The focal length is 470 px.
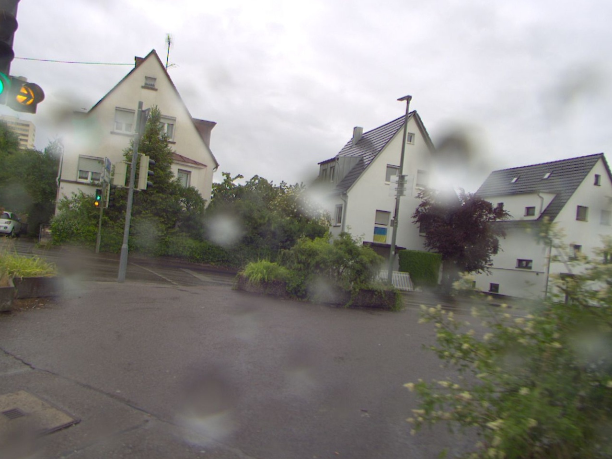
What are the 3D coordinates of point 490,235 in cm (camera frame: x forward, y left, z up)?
(2871, -1073, -38)

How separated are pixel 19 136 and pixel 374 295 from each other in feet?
121

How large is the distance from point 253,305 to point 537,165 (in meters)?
39.8

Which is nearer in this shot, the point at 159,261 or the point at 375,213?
the point at 159,261

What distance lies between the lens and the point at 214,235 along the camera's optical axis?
2470cm

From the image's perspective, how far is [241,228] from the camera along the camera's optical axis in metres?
24.7

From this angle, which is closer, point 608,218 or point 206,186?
point 206,186

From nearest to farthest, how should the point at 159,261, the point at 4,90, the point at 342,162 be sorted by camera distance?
the point at 4,90
the point at 159,261
the point at 342,162

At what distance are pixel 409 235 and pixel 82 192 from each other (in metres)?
20.3

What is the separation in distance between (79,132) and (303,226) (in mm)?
13025

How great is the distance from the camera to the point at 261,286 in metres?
12.1

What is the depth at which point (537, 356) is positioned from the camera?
284 inches

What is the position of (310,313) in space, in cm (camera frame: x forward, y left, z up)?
(929, -8, -159)

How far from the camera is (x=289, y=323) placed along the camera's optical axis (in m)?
7.80

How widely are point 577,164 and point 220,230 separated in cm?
2953

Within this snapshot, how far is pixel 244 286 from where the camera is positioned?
41.0 feet

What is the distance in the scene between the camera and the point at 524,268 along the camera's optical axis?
37358 mm

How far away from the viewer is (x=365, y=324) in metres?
8.49

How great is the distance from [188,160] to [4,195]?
11718 millimetres

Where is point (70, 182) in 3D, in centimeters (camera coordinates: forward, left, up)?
(2439, 1262, 242)

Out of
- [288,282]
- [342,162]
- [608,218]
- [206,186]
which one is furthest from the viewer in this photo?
[608,218]

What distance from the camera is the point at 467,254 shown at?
28.6 metres
